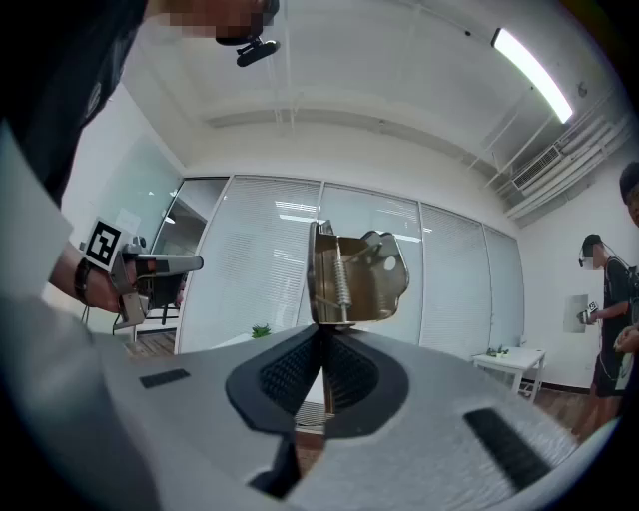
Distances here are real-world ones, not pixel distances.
How long would a straight line from the spot at pixel (255, 207) to the spot at pixel (376, 150) be? A rough figure will do. Spell it out.
one hundred eighty centimetres
How long would a straight line from the spot at pixel (226, 262) to the spot at pixel (218, 247) be? A rough figure will do. Spell it out.
twenty-one centimetres
How long would a straight line from the spot at pixel (271, 191) to the spot at pixel (393, 200) be? A rough figure will do. Spell it out.
one hundred thirty-eight centimetres
hey which is further back, the spot at pixel (255, 207) or the spot at pixel (376, 150)
the spot at pixel (376, 150)
